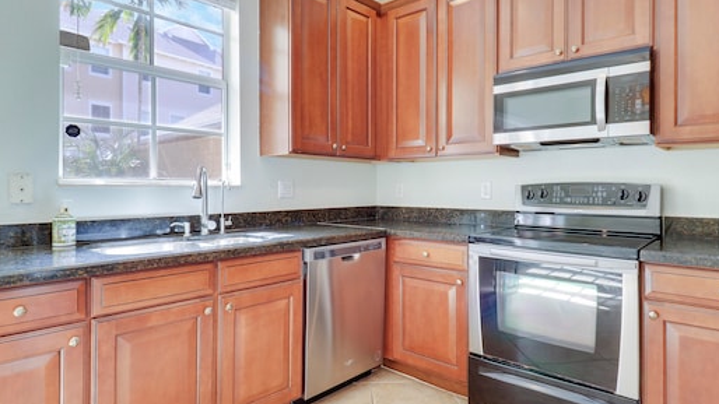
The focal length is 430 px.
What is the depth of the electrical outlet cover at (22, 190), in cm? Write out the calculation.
Opposite edges: (20, 172), (20, 203)
Actual size ~ 13.1 cm
Apparent size = 203 - 172 = 31 px
Depth = focal length * actual size / apparent size = 430 * 13.1 / 31 = 181.7 cm
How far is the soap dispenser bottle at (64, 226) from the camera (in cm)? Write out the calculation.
Opposite edges: (63, 203), (63, 248)
Actual size ~ 18.8 cm
Apparent size = 248 - 203 = 45 px
Depth = focal length * actual size / apparent size = 430 * 18.8 / 45 = 179.6 cm
